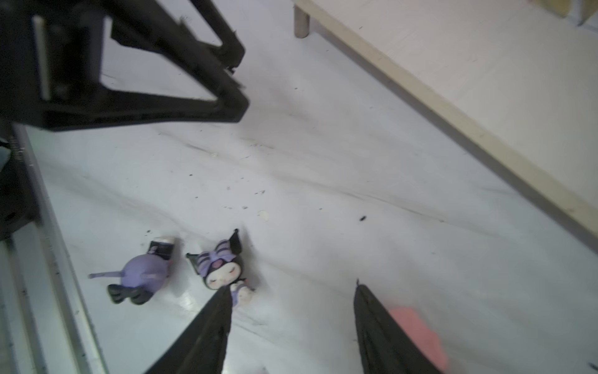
Q: Which is nearer to the camera, would you say: the spot at (443, 299) or the spot at (506, 191)?
A: the spot at (443, 299)
Q: What distance separates the spot at (295, 213) from the camera in centimetres? Roughly is fine.
A: approx. 23 cm
Q: The spot at (382, 25) is how far from the camera in centimetres? Roughly is fine.
A: approx. 24 cm
Q: camera to the spot at (536, 237) distance pls
Use centimetres. Roughly is fine.
A: approx. 21 cm
Q: What is the direct line distance between the spot at (536, 237) and the spot at (295, 213) in centimetres? Roughly is fine.
A: approx. 25 cm
Q: Now find how far the spot at (475, 68) is from the spot at (382, 25). Use centimetres. Roughly is fine.
A: approx. 10 cm
